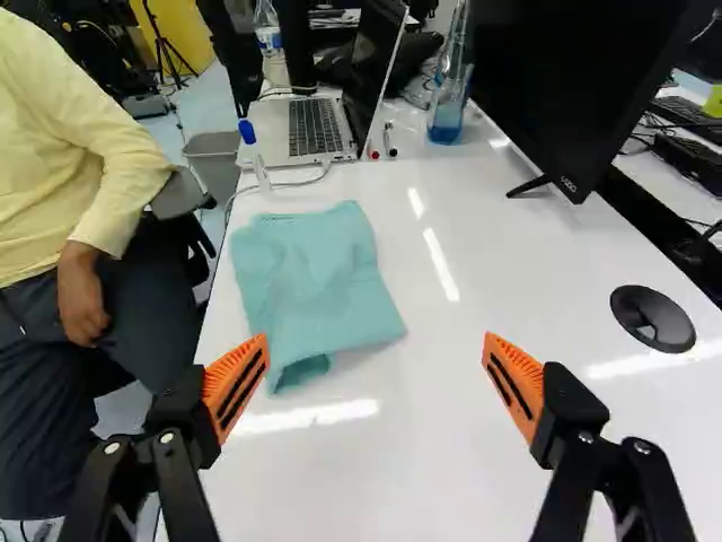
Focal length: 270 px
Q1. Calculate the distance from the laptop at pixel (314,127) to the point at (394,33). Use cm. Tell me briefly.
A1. Approximately 24.0 cm.

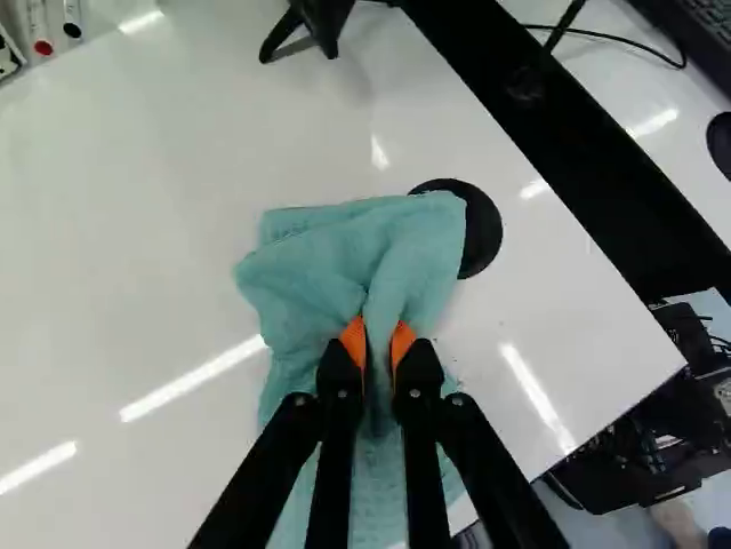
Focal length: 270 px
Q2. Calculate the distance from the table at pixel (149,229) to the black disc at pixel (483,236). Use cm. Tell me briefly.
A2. Approximately 27.6 cm.

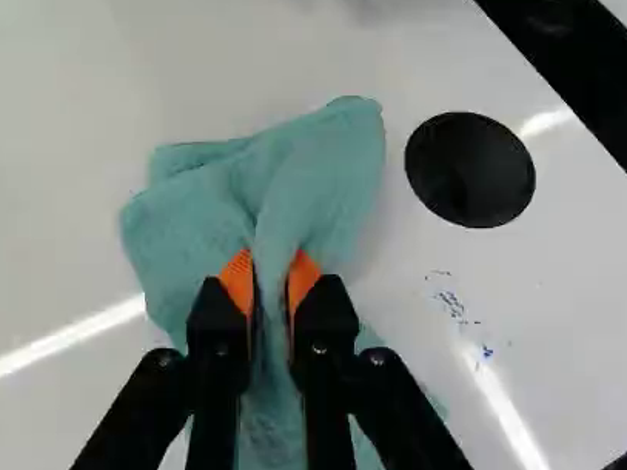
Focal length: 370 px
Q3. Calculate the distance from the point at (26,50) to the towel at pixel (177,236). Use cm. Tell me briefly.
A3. Approximately 23.0 cm.

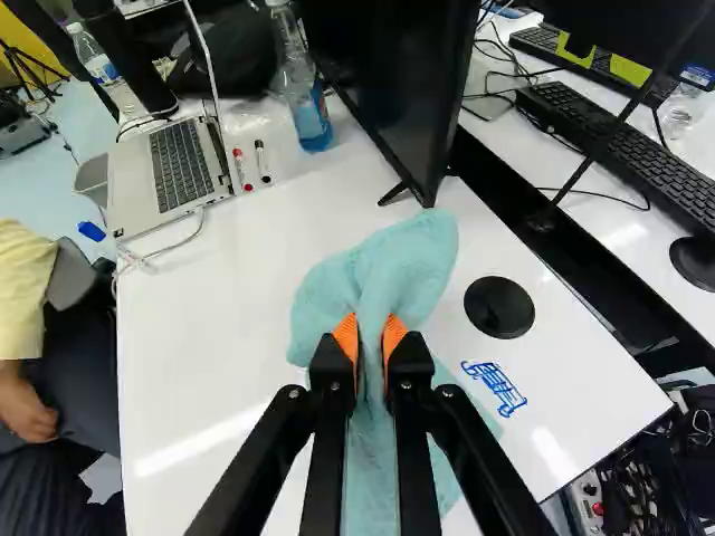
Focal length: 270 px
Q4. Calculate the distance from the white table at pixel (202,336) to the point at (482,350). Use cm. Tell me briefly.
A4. Approximately 36.5 cm.

